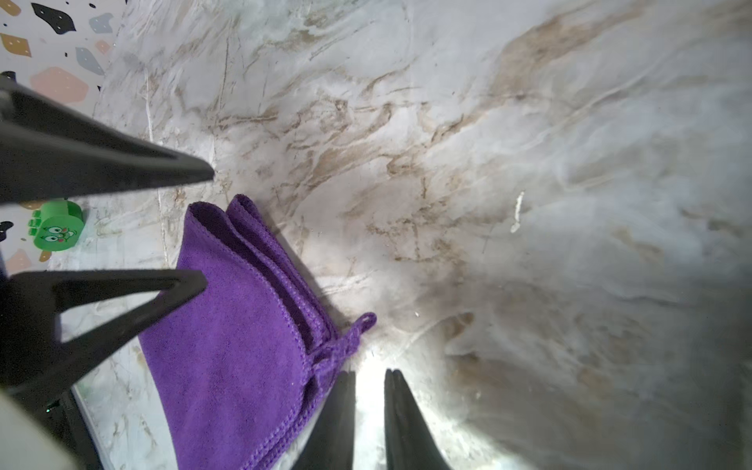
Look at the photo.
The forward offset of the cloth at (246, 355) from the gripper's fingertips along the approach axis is 5.6 cm.
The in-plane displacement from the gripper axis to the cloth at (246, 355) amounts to 8.1 cm left and 5.3 cm down.
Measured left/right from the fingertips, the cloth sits 8.1 cm left.
